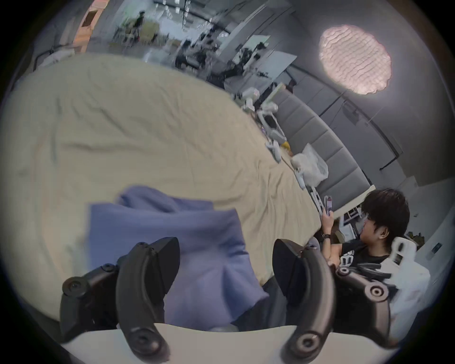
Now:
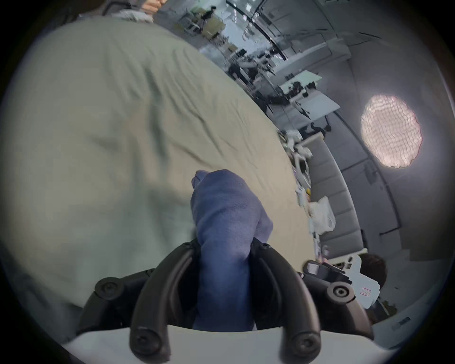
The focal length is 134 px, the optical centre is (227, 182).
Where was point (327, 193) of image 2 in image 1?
[309, 139]
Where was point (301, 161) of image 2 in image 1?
[266, 116]
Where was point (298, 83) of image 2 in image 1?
[247, 49]
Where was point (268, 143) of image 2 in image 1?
[213, 107]
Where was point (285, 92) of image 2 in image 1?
[237, 62]
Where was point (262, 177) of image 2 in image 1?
[200, 140]
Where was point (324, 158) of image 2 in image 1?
[293, 106]
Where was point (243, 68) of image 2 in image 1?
[189, 56]
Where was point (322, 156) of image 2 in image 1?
[290, 104]
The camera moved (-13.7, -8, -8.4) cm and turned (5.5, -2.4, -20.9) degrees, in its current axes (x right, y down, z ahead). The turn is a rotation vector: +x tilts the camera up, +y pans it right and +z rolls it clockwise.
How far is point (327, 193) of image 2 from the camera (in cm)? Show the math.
Match in image 1: (309, 139)
Lens distortion: too large to triangulate
Estimated depth ~ 90.6 cm
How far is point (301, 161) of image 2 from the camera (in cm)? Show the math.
Match in image 1: (266, 116)
Lens distortion: too large to triangulate
Estimated depth ~ 98.8 cm
